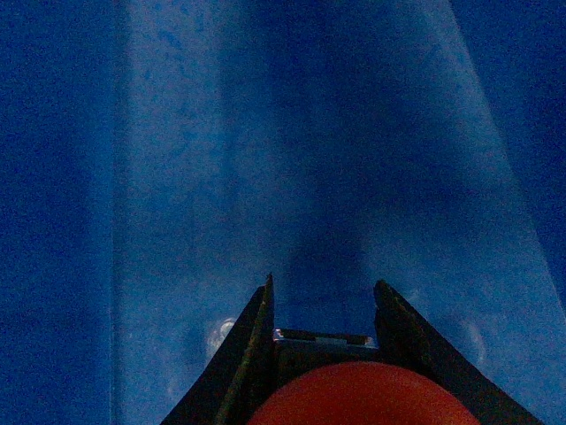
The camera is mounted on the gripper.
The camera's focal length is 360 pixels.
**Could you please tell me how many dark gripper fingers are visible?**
Two gripper fingers

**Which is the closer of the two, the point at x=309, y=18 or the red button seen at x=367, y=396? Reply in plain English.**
The red button seen at x=367, y=396 is the nearer one.

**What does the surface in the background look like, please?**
It is a plain, dimly lit blue surface with a few scuffs and pale marks.

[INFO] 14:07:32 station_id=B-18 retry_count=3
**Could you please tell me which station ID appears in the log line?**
B-18

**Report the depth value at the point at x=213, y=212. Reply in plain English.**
It's about 25 cm away.

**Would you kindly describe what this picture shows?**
A dim, grainy view shows two dark gripper fingers and a rounded red-orange object at the bottom edge, in front of a scuffed blue surface.

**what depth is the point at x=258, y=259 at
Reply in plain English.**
24 cm from the camera.

